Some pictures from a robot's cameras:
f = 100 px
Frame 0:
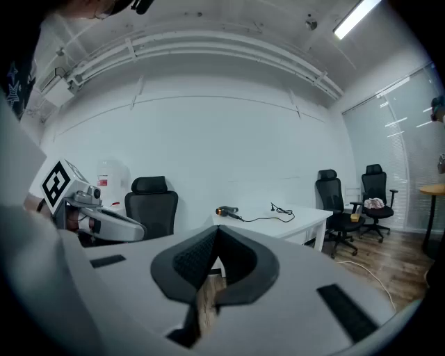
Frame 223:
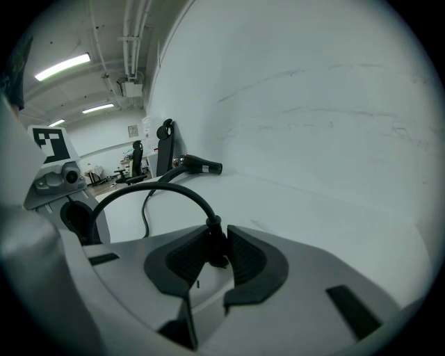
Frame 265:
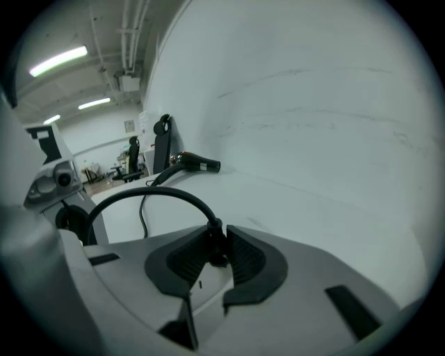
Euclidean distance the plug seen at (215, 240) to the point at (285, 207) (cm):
17.4
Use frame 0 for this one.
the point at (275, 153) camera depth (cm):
121.8
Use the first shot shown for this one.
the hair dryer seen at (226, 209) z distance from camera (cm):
90.0
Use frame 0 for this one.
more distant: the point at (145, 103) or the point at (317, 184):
point at (317, 184)
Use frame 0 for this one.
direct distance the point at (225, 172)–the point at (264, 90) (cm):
148.5
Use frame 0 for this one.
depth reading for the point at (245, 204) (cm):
109.4
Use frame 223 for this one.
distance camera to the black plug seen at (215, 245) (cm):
9.8
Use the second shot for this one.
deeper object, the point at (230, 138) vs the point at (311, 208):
point at (230, 138)
